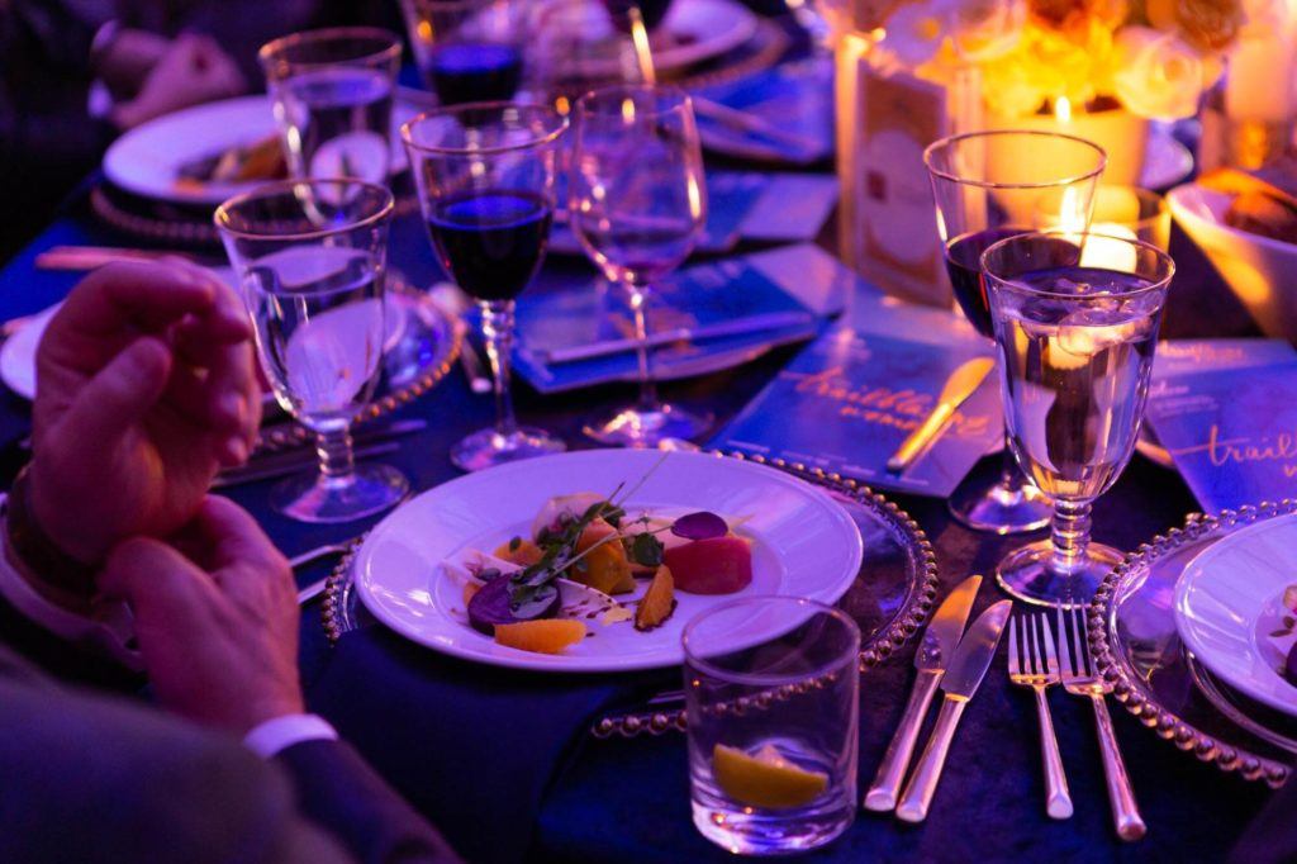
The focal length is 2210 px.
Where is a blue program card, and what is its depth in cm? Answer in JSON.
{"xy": [670, 308], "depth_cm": 145.9}
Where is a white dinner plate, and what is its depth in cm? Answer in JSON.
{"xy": [517, 497], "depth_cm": 116.1}
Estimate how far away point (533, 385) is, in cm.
136.4
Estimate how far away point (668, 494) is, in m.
1.158
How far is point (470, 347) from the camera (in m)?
1.439
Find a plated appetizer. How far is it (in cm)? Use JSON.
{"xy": [595, 570], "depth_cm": 106.5}
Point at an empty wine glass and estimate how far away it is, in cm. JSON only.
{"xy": [989, 216], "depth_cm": 120.6}
